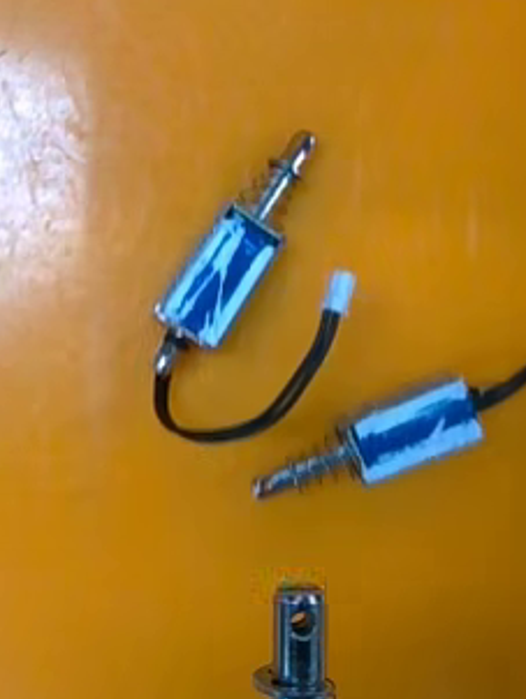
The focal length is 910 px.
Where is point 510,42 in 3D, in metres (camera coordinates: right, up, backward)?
(0.058, 0.071, -0.215)

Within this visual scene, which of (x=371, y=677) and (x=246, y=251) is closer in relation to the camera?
(x=246, y=251)

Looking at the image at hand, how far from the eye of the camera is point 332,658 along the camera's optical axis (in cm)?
21.9

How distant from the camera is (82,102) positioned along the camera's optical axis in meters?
0.205

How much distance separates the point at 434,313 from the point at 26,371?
95 millimetres

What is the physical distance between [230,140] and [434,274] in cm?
5.6

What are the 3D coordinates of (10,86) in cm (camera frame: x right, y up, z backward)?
(-5.4, 5.6, -20.3)

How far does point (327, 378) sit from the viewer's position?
21.5 cm

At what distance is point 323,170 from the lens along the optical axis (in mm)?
212

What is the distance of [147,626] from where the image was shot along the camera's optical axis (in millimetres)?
213

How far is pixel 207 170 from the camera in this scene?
0.686 ft

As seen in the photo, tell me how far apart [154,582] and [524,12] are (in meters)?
0.159

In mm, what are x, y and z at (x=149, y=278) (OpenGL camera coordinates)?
(-25, 15, -209)

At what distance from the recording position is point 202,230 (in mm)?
210

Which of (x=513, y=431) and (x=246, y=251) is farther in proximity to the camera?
(x=513, y=431)

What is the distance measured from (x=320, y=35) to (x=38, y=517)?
0.415ft

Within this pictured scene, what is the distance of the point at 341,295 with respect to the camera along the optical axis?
18.5 cm

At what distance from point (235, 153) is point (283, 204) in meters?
0.016

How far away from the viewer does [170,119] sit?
8.17 inches

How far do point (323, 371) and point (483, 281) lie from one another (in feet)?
0.145
